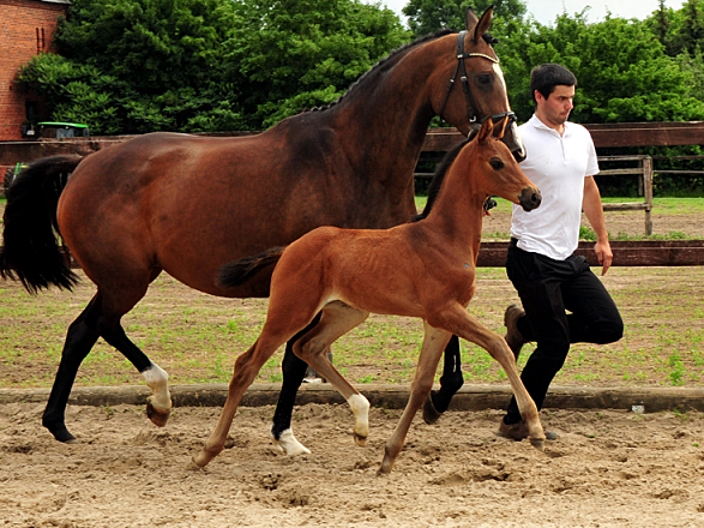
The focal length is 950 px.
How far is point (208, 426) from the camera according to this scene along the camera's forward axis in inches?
203

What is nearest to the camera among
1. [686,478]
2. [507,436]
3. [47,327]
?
[686,478]

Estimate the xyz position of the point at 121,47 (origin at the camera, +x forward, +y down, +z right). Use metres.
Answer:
(36.89, -8.42, -8.95)

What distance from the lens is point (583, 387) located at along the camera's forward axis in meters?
5.42

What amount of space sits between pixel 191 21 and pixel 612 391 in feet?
115

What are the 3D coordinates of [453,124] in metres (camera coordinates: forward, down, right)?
(4.65, -0.68, 0.50)

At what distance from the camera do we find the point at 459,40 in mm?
4659

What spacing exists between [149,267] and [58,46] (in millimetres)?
35501

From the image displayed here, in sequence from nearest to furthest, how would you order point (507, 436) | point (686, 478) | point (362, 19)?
point (686, 478)
point (507, 436)
point (362, 19)

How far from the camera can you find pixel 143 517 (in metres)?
3.66

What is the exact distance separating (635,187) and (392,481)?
21.3 metres

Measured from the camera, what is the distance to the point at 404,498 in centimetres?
385

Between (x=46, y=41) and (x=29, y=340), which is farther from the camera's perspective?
(x=46, y=41)

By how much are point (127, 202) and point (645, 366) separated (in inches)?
139

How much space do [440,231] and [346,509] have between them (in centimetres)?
129

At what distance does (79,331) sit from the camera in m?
5.16

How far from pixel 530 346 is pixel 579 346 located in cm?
36

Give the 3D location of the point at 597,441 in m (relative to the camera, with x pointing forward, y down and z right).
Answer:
(4.69, 0.88, 1.22)

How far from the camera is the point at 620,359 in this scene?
656 cm

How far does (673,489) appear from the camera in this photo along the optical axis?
3841mm

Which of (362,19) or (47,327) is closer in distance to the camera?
(47,327)

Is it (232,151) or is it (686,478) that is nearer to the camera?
(686,478)

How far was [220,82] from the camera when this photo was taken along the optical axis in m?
36.9
